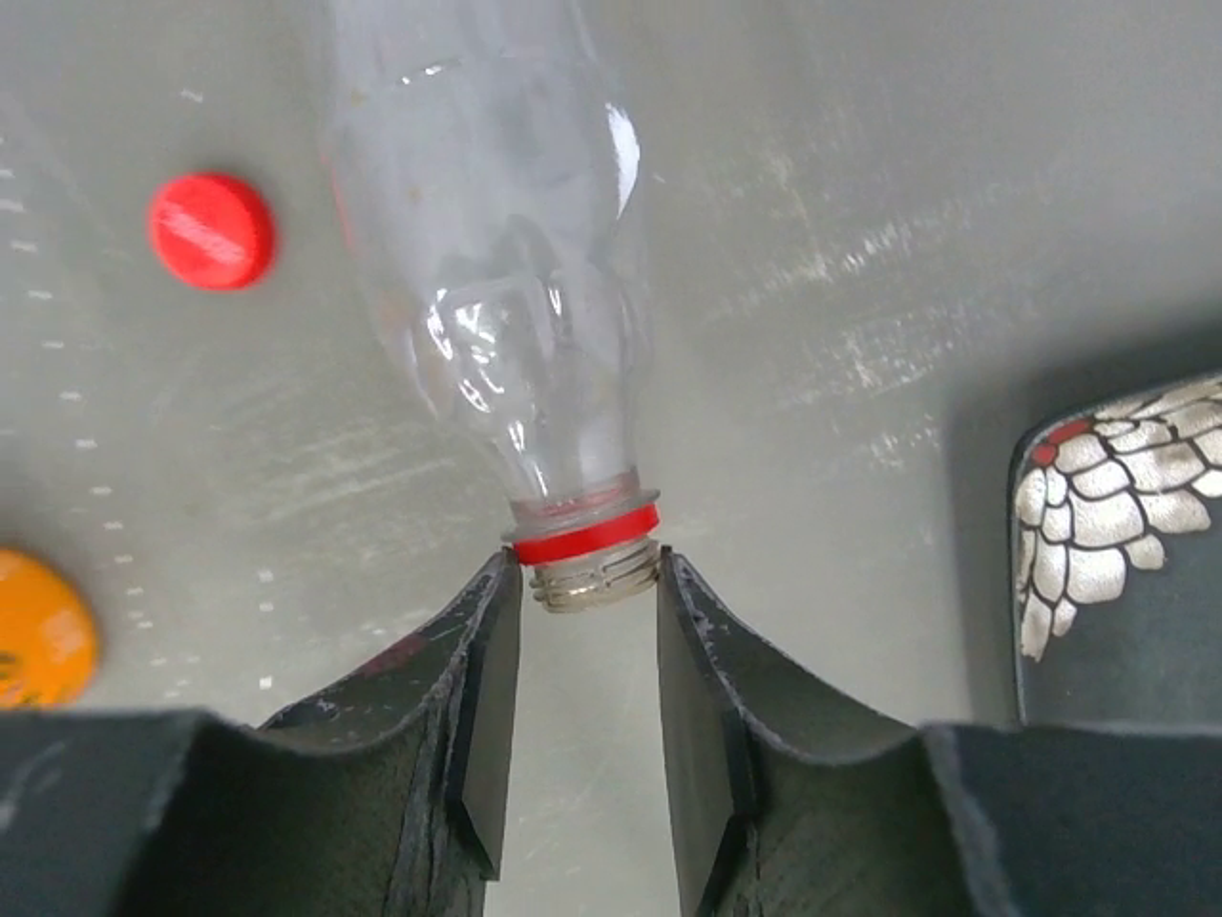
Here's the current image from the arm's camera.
Judging by eye, the bottle seen at (482, 151) is 5 inches from the camera.
Relative to the camera, the red cap seen at (210, 220) sits at a depth of 8 inches.
